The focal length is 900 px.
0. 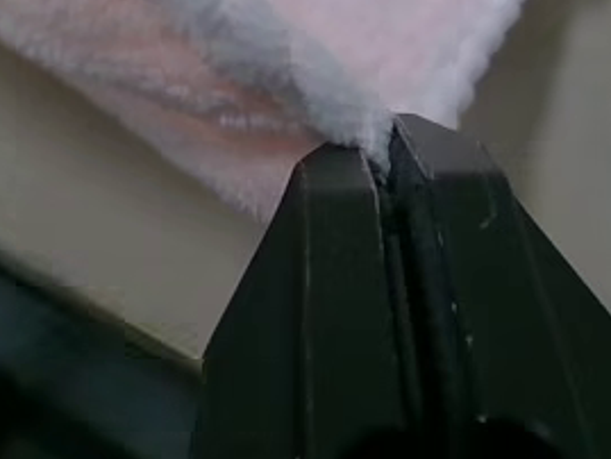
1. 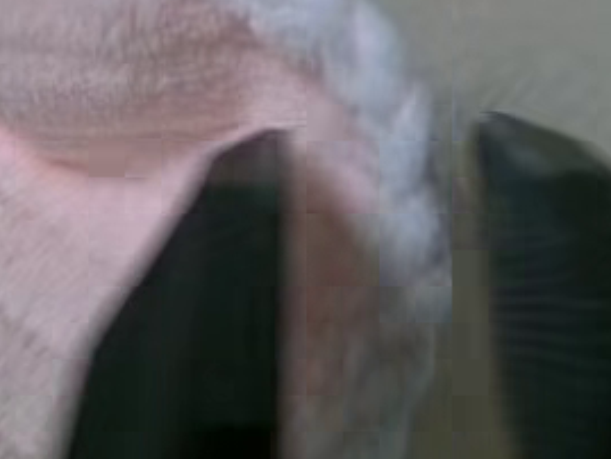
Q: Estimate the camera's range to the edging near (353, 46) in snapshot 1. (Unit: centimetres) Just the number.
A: 9.3
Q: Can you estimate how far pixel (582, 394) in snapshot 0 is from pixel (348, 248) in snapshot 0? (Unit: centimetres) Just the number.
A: 2.0
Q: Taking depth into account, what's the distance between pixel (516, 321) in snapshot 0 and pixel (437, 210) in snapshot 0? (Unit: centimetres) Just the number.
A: 1.2
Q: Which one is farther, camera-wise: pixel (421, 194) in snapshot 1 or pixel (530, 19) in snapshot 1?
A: pixel (530, 19) in snapshot 1
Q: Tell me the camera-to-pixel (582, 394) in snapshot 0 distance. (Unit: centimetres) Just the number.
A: 6.3
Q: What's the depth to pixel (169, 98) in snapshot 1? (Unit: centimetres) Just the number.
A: 10.1
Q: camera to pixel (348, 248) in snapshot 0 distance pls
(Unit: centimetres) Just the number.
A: 7.1
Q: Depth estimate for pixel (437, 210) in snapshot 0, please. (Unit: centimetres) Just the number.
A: 7.3
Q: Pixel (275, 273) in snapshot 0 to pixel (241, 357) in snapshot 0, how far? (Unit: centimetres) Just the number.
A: 0.9
